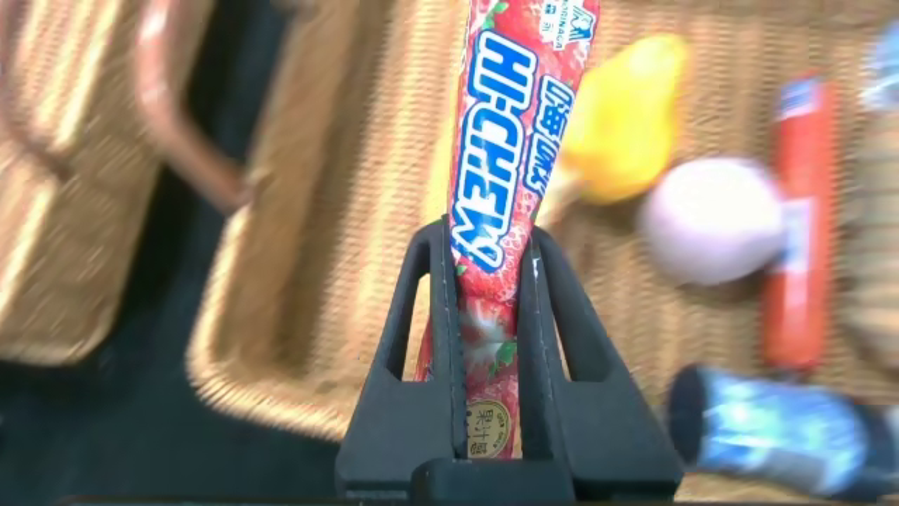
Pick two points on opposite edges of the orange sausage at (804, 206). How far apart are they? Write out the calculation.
Real size ~ 16.3 cm
Edge pixels: (792, 371), (814, 78)
Size in pixels = sqrt((814 - 792)**2 + (371 - 78)**2) = 294 px
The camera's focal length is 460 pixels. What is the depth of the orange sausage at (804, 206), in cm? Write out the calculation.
Distance = focal length * real size / size in pixels = 460 * 16.3 / 294 = 25.5 cm
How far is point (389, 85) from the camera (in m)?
0.291
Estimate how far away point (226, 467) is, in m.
0.255
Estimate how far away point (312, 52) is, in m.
0.241
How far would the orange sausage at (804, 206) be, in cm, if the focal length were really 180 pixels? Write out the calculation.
Distance = focal length * real size / size in pixels = 180 * 16.3 / 294 = 10.0 cm
